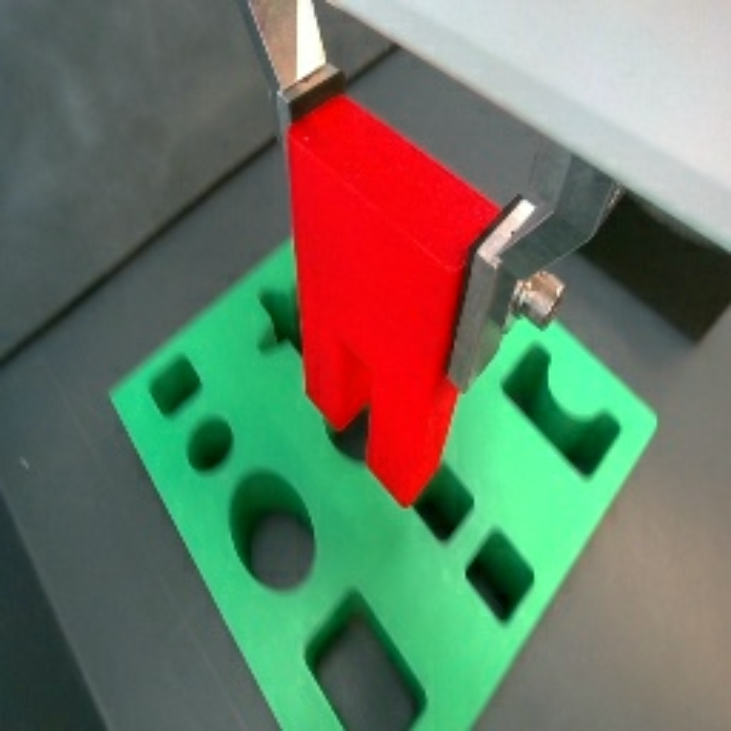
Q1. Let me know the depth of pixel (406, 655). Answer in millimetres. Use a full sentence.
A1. The distance from the camera to pixel (406, 655) is 207 millimetres.

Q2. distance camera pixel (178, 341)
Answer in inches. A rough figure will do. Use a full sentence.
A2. Looking through the camera, pixel (178, 341) is about 11 inches away.

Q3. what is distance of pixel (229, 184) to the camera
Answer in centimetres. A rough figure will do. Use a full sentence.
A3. The camera sees pixel (229, 184) at a depth of 41 centimetres.

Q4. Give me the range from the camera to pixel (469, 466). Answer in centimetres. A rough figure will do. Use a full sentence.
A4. The camera is separated from pixel (469, 466) by 24 centimetres.

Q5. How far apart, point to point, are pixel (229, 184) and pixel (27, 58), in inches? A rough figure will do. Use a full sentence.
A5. The segment joining pixel (229, 184) and pixel (27, 58) has a length of 6 inches.

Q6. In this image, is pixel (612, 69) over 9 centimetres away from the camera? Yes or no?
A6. No.

